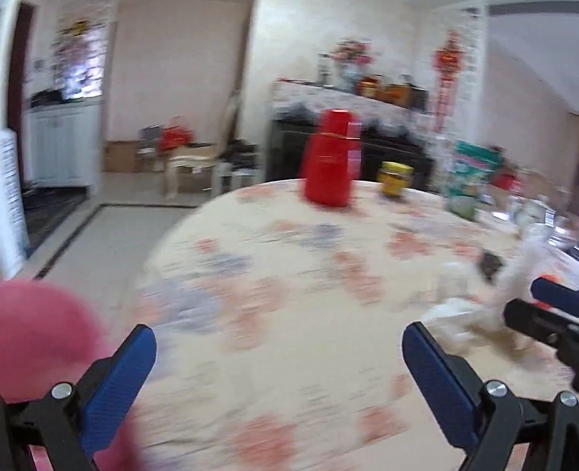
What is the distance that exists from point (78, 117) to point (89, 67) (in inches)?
23.88

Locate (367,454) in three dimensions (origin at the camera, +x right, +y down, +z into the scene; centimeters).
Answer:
(6.2, 16.8, 18.1)

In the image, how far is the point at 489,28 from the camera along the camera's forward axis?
2.187 metres

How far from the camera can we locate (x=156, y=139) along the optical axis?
354.3cm

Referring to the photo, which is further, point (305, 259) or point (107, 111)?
point (107, 111)

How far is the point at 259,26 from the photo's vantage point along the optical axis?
2.254 m

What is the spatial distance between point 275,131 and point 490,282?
2.184 m

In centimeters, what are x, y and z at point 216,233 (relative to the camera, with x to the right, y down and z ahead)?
(-12.3, -0.4, 49.6)

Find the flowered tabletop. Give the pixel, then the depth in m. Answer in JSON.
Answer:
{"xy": [280, 273], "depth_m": 0.414}

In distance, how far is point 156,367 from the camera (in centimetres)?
22.9

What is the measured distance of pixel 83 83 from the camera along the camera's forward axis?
2.289 metres

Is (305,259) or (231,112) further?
(231,112)

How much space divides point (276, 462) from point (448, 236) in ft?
2.187

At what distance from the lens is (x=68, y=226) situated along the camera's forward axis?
197.6 cm

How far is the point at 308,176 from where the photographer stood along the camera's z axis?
72.5cm

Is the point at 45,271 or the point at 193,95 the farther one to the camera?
the point at 193,95

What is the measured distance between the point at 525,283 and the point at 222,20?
418.2cm

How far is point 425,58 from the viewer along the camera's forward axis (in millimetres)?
2527

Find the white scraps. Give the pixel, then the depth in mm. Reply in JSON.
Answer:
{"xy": [470, 312], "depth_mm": 341}
